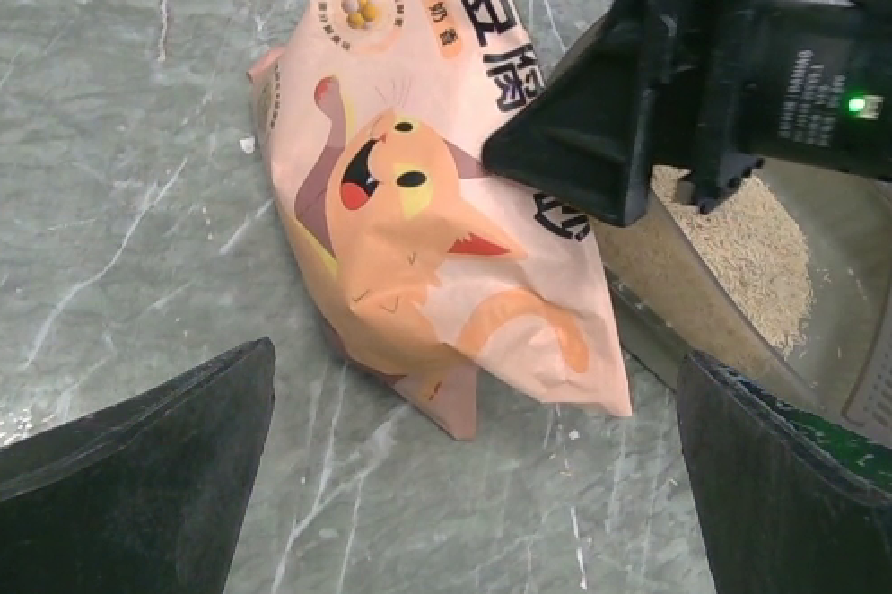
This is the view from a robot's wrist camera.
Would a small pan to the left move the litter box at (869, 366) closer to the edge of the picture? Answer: yes
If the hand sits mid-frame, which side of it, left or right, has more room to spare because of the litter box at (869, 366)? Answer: left
